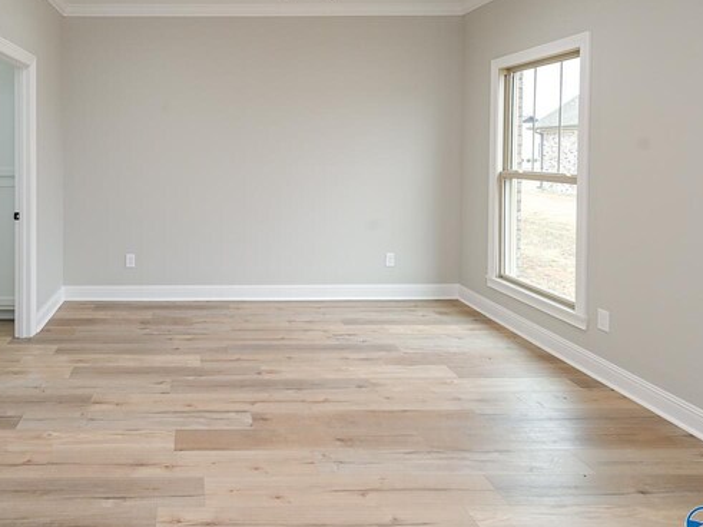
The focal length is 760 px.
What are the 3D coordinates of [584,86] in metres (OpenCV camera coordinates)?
(1.36, -1.03, 4.41)

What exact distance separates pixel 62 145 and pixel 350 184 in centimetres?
244

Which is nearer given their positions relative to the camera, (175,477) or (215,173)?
(175,477)

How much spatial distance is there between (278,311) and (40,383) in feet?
7.73

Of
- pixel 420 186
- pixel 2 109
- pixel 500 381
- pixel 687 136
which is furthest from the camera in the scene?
pixel 420 186

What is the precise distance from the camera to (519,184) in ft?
18.7

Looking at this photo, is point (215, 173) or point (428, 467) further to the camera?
point (215, 173)

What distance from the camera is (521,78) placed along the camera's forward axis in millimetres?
5598

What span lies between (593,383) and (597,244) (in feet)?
2.56

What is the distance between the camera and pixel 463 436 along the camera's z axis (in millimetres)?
3420

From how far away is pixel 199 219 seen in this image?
6.67 meters

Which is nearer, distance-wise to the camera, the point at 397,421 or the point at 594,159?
the point at 397,421

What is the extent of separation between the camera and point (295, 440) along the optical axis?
3.36 meters

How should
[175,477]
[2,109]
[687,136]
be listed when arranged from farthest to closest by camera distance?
[2,109], [687,136], [175,477]

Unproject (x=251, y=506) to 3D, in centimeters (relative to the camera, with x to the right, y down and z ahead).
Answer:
(-35, 85, 270)

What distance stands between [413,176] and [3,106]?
3.31 metres

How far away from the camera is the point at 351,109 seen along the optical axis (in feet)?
21.7

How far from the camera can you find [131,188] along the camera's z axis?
660cm

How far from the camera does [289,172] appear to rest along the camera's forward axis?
6.67m

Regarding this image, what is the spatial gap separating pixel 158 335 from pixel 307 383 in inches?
61.9

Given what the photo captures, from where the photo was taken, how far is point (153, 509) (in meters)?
2.68

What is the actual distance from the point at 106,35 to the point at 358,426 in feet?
14.6

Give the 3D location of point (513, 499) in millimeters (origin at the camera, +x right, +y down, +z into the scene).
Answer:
(587, 854, 2775)
